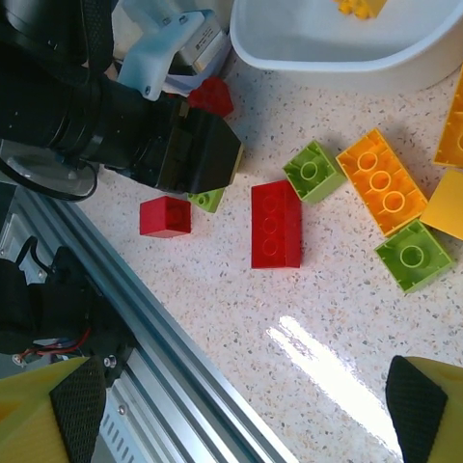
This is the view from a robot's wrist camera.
Measuring horizontal pixel position from the image's left edge, is the green brick located at (415,258) nearer to that edge than the red lego located at (275,203)?
No.
Is the red lego located at (275,203) the wrong answer to 'which is more to the right in this image, the red lego located at (275,203) or the green brick located at (415,258)?'
Yes.
